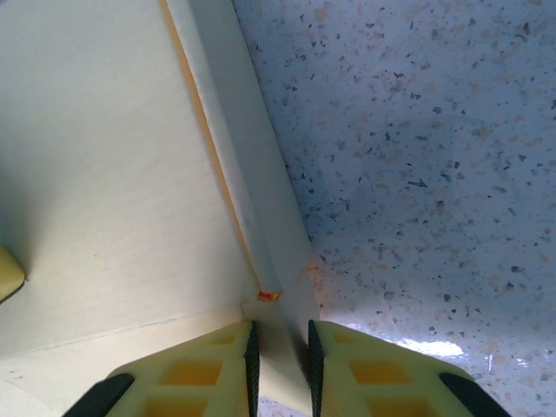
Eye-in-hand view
1. Pixel (426,319) and pixel (207,124): which is further from the camera? Use a full sentence.
Ranking pixel (426,319) and pixel (207,124) by depth, the farther comes out as pixel (426,319).
2. How far from the camera would you say pixel (289,23) is? Use a full sentence.
In camera coordinates, pixel (289,23) has a depth of 113 mm.
3. Report the depth difference of pixel (262,188) with respect to pixel (368,365). Use a full sentence.
With pixel (368,365) set to zero depth, pixel (262,188) sits at 27 mm.
4. Checking: how far is pixel (520,368) from my camera right now? Use a full sentence.
Measured from the camera, pixel (520,368) is 104 mm away.
5. Depth estimate for pixel (349,351), please. Use a full sentence.
Pixel (349,351) has a depth from the camera of 72 mm.
6. How far apart, point to point, are pixel (368,365) and pixel (520,368)? Use a full sentence.
A straight line from pixel (368,365) to pixel (520,368) would be 68 mm long.
7. Distance of pixel (426,319) relative to pixel (262,188)? Tell me briefly.
Straight-line distance, pixel (262,188) to pixel (426,319): 69 mm.
